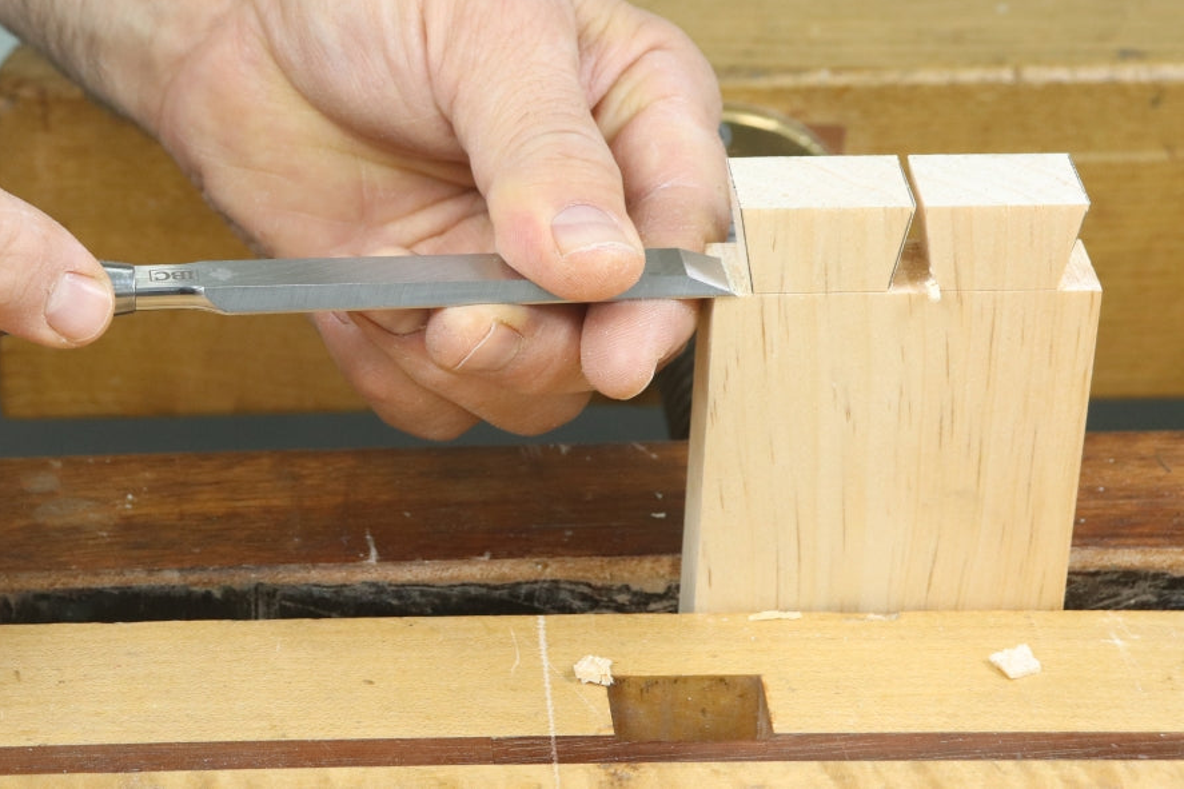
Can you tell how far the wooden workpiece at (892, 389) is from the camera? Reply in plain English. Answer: The camera is separated from the wooden workpiece at (892, 389) by 44.8 cm.
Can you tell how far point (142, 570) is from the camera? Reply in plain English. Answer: The camera is separated from point (142, 570) by 48.0 cm.
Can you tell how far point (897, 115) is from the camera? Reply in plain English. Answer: The camera is separated from point (897, 115) by 58.7 cm.
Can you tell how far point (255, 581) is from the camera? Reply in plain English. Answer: The camera is separated from point (255, 581) by 47.8 cm.
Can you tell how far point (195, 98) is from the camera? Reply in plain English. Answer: The camera is separated from point (195, 98) by 59.7 cm.
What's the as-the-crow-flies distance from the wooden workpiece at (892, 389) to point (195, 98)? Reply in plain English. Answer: Taking depth into account, the wooden workpiece at (892, 389) and point (195, 98) are 22.5 cm apart.
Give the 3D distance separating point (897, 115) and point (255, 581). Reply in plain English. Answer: The straight-line distance between point (897, 115) and point (255, 581) is 21.7 cm.
